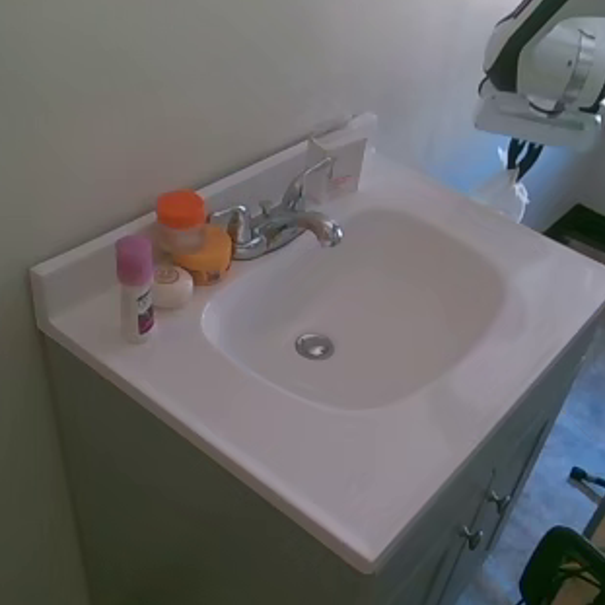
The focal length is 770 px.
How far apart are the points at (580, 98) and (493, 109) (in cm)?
18.4
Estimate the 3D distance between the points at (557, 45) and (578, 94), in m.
0.07
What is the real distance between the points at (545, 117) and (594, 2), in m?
0.34
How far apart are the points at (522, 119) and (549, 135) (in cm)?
5.3
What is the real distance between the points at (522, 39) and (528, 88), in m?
0.07
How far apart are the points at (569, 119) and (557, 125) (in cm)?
1.9
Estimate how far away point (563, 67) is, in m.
1.00
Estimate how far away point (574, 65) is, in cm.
100.3
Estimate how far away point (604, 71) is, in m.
1.01
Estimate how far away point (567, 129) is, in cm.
120.3
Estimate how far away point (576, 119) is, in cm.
119.1
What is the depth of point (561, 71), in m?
1.00
